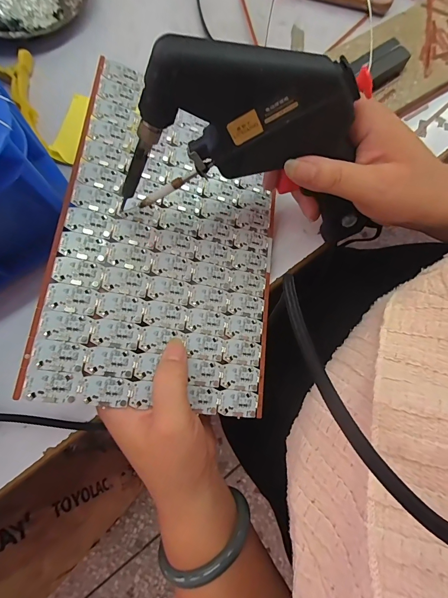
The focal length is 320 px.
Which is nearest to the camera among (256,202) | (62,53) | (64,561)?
(256,202)

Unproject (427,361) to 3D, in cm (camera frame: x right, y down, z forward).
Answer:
(9.8, 3.0, 15.6)

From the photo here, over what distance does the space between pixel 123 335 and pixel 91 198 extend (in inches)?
3.82

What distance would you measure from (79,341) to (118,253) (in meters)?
0.064

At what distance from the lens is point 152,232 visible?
0.770 feet

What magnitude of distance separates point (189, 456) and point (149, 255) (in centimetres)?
13.4

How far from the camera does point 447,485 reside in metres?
0.122

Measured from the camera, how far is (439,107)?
0.318m

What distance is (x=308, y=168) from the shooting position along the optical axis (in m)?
0.194

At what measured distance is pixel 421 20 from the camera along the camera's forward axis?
333mm

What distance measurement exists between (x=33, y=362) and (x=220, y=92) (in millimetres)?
179

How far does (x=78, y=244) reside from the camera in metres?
0.214

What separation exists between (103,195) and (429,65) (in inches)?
13.23

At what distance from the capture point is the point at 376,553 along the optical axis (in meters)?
0.119

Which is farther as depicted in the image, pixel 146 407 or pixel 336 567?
pixel 146 407

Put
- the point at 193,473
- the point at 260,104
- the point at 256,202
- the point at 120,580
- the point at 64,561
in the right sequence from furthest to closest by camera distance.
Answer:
1. the point at 120,580
2. the point at 64,561
3. the point at 256,202
4. the point at 193,473
5. the point at 260,104

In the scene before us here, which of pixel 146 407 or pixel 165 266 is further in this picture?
pixel 165 266

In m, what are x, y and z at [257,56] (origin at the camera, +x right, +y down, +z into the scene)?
(0.016, -0.117, 0.156)

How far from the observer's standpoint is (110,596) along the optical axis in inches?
35.55

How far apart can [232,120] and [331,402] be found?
0.148 metres

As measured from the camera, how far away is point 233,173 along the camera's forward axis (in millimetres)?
200

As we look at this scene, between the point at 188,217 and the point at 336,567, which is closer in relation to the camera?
the point at 336,567

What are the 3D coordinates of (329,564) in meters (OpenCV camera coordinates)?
(0.046, 0.116, 0.142)
